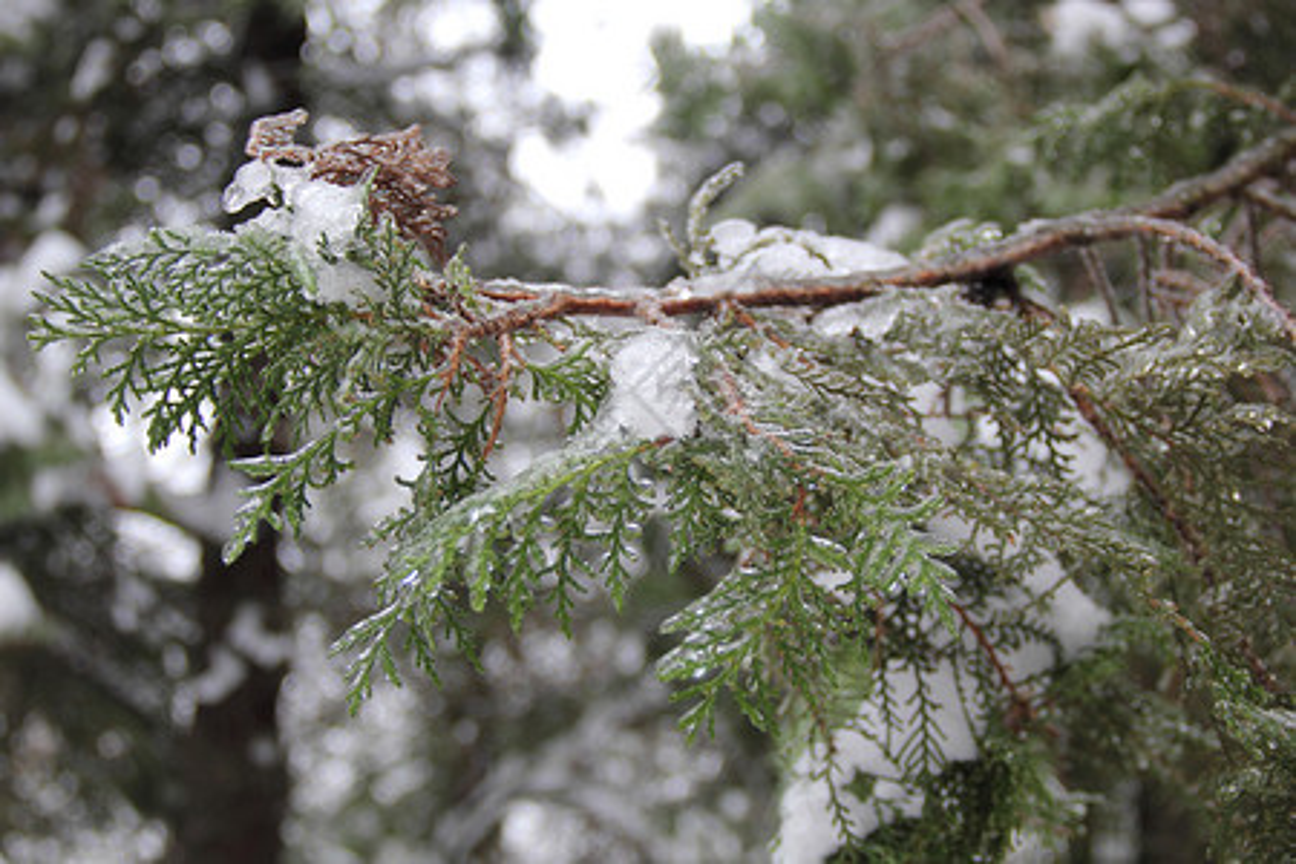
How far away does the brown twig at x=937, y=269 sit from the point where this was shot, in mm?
353
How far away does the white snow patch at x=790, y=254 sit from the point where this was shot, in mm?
373
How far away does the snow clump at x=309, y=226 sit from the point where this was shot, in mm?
270
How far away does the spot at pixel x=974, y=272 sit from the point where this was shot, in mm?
358
